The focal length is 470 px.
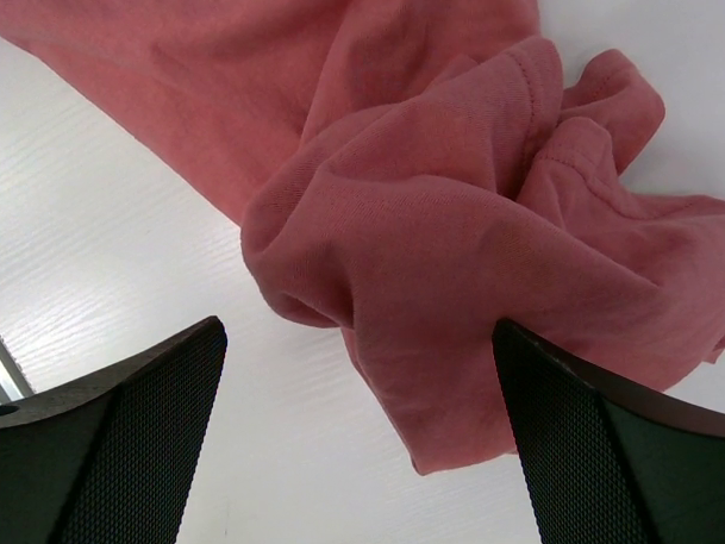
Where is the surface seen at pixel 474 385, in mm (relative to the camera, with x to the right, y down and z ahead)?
(36, 37, 152)

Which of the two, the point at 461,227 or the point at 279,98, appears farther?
the point at 279,98

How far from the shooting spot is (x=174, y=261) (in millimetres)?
255

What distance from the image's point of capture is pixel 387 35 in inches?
7.34

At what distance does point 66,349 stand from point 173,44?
0.615 ft

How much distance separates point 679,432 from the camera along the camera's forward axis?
0.202 ft

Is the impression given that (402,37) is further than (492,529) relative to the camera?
No

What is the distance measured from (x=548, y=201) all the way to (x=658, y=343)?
0.202ft

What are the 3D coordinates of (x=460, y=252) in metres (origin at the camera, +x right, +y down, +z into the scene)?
(0.027, -0.005, 0.128)

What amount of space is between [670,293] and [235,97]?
0.189 metres

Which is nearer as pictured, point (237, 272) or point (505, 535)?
point (237, 272)

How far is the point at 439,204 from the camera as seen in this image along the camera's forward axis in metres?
0.126

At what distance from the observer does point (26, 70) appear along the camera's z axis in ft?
0.786

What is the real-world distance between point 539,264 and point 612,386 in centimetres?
4.7

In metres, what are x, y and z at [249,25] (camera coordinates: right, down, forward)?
(-0.048, -0.104, 0.195)

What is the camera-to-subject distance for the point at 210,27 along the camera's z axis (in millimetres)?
197

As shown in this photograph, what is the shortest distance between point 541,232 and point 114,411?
11.0cm

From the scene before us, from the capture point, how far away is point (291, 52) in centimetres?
20.3

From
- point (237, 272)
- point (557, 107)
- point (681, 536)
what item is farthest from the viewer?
point (237, 272)

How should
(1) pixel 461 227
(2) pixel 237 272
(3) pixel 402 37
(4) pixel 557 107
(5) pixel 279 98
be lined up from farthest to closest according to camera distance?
(2) pixel 237 272, (5) pixel 279 98, (3) pixel 402 37, (4) pixel 557 107, (1) pixel 461 227

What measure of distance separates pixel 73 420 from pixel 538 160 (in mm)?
153

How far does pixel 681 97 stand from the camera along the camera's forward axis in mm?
212

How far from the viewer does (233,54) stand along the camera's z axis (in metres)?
0.202
